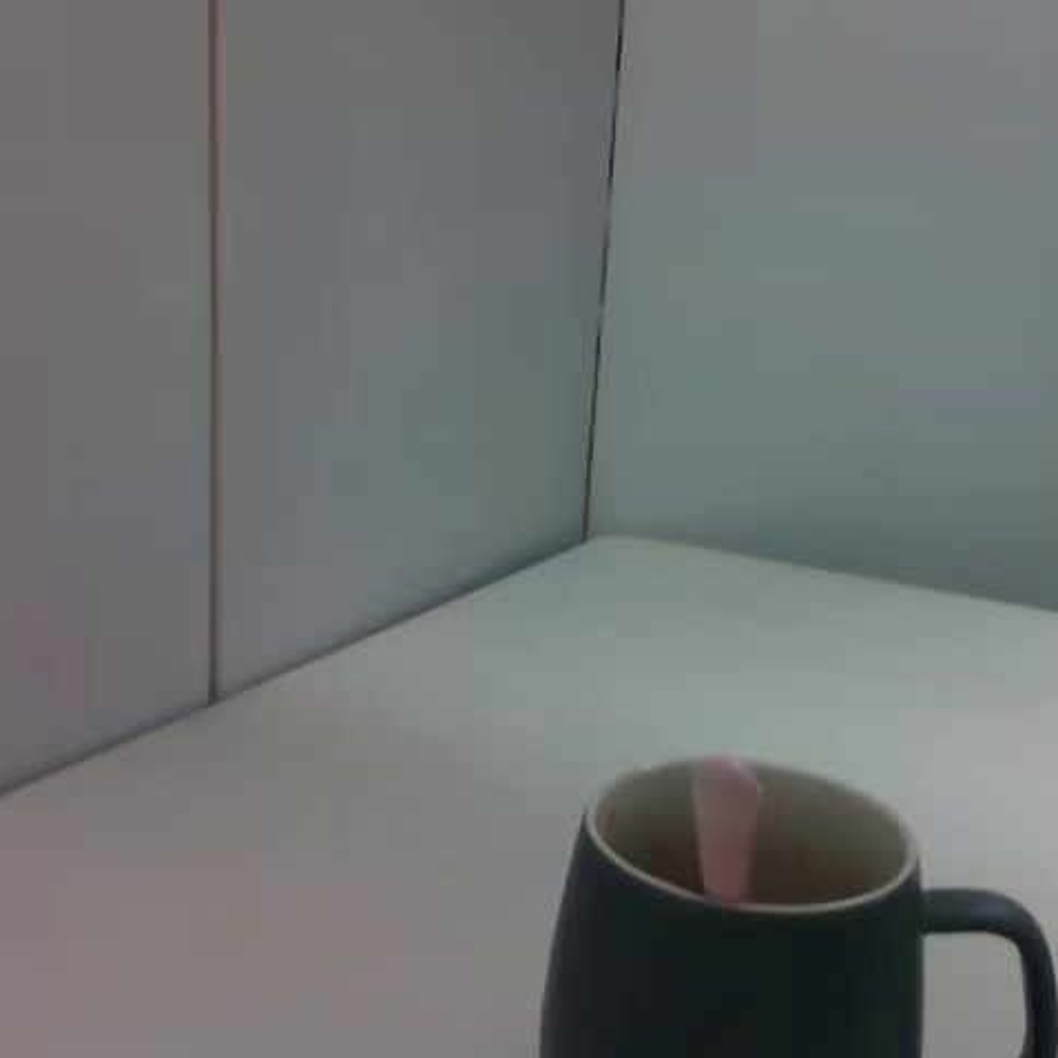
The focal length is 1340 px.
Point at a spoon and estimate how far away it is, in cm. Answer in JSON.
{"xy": [727, 824], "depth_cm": 35.3}
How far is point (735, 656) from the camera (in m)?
0.716
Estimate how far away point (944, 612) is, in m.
0.820
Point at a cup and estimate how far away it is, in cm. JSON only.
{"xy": [758, 939], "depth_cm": 28.5}
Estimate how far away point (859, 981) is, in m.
0.292
